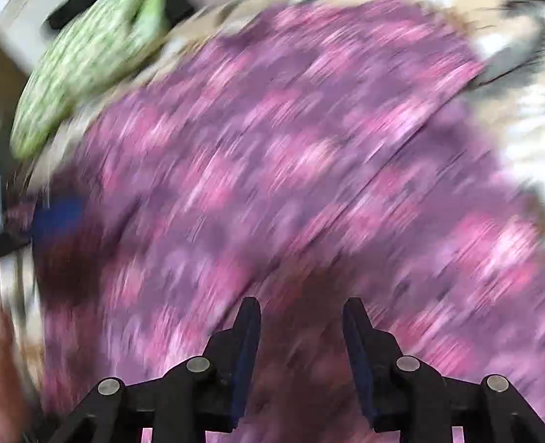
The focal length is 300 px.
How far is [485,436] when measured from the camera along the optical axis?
44 millimetres

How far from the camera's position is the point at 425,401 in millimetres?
56

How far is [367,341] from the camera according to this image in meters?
0.088

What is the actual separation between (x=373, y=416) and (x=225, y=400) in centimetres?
3.8

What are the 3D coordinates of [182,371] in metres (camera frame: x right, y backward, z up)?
(-0.025, -0.073, -0.041)

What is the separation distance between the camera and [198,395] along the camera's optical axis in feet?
0.226

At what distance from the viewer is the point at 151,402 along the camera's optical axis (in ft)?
0.216

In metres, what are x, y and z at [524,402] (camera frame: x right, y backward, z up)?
(0.063, -0.046, -0.046)

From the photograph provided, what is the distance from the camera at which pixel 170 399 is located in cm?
6.2

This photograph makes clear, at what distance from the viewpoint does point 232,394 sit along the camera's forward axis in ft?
0.229

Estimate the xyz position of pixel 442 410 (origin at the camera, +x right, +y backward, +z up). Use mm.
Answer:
(39, -52, -44)

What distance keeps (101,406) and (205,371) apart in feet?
0.102

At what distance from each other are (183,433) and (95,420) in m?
0.025

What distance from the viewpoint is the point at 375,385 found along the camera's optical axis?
0.069 meters

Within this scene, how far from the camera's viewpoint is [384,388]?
6.8cm
